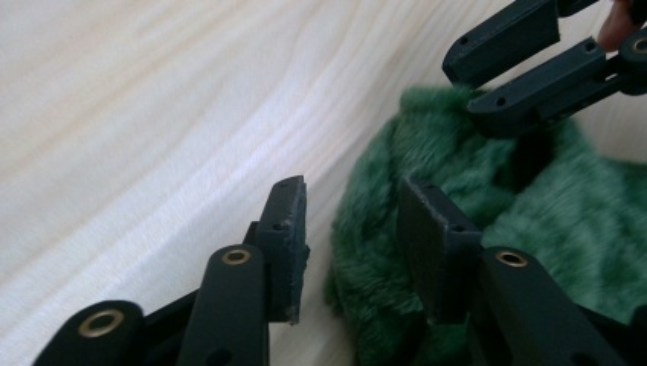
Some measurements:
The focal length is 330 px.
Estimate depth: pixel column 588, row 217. 11.4cm
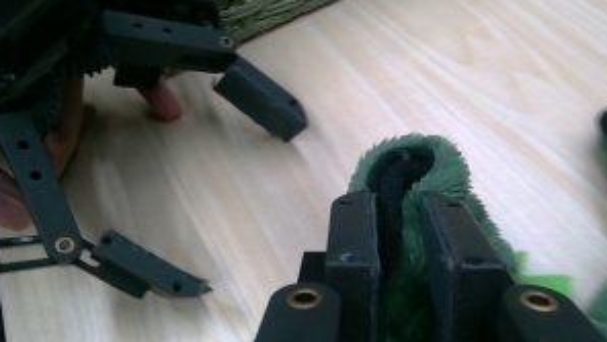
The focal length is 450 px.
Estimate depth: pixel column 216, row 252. 18.9cm
